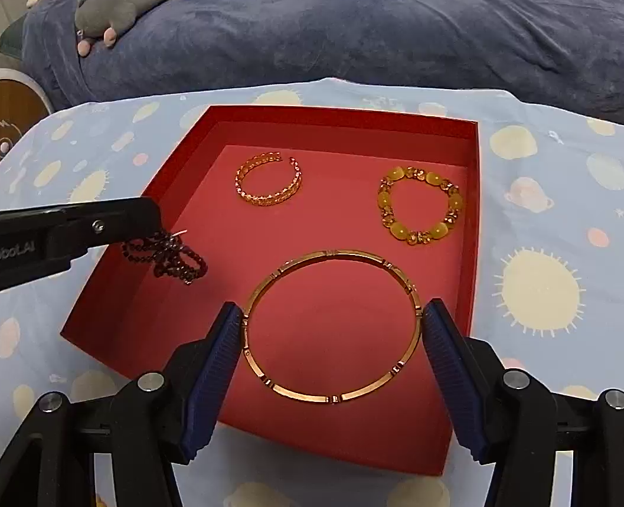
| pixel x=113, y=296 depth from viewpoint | 24.7 cm |
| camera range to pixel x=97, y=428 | 6.8 cm |
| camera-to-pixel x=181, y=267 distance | 19.1 cm |
